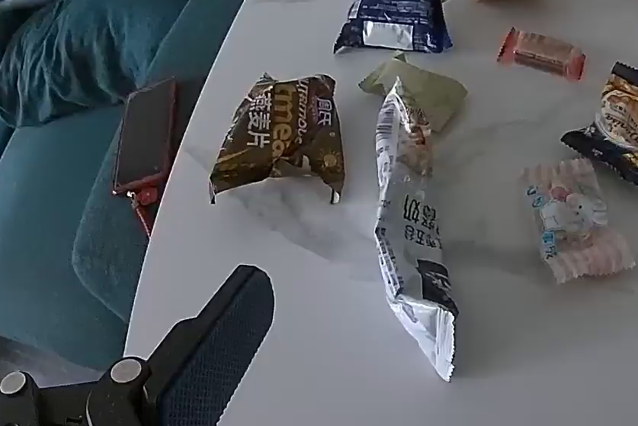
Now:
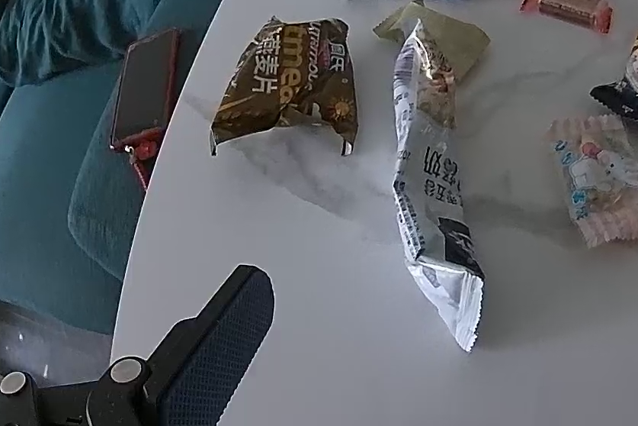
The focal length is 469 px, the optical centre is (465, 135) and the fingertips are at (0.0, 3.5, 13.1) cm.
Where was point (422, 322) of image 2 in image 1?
[404, 353]
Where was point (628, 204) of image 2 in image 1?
[596, 242]
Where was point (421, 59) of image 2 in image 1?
[400, 113]
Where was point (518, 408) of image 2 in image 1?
out of view
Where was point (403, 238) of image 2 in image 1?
[384, 278]
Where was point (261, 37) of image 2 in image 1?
[254, 94]
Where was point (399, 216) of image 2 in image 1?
[380, 258]
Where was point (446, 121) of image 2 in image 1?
[424, 171]
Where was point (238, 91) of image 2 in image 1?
[234, 144]
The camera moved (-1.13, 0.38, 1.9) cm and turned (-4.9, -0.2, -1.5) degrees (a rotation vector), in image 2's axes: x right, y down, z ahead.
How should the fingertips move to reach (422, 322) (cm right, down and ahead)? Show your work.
In image 1: (404, 353)
Lens distortion: too large to triangulate
Depth by eye ≈ 18.9 cm
Right of the camera ≈ -1.8 cm
Down from the camera ≈ 8.0 cm
From the fingertips = (right, down, depth) - fingertips = (-1.8, 8.0, 18.9) - (0.0, 3.5, 13.1) = (-1.8, 4.5, 5.8) cm
Is that point where the fingertips would close? no
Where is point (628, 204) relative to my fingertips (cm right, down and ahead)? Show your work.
In image 1: (596, 242)
Lens distortion: small
Corrected for the turn = (596, 242) rotated by (4.9, 0.2, 1.5) degrees = (593, 204)
Disparity in x = 593 - 628 = -35 px
Pixels from centre = 593 - 465 = 128 px
Depth = (focal length × move right - pixels from centre × move ahead) / disparity = (469 × (-1.13) - 128 × 1.9) / (-35) = (-529.97 - 243.2) / (-35) = -773.17 / (-35) = 22.1 cm
Right of the camera ≈ 8.1 cm
Down from the camera ≈ 3.4 cm
From the fingertips = (right, down, depth) - fingertips = (8.1, 3.4, 22.1) - (0.0, 3.5, 13.1) = (8.1, -0.1, 9.0) cm
Is that point where the fingertips would close? no
